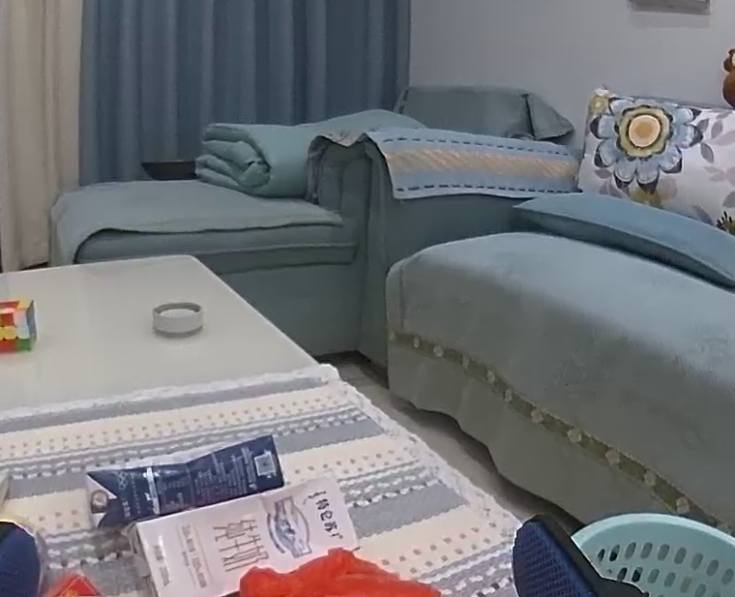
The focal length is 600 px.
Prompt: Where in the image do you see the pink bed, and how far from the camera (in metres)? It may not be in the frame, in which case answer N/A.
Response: N/A

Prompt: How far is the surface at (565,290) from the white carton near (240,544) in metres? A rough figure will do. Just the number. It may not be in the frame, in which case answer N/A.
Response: 0.9

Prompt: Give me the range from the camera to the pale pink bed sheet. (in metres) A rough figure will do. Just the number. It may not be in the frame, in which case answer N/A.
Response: N/A

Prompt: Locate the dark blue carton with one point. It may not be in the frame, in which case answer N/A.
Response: (182,481)

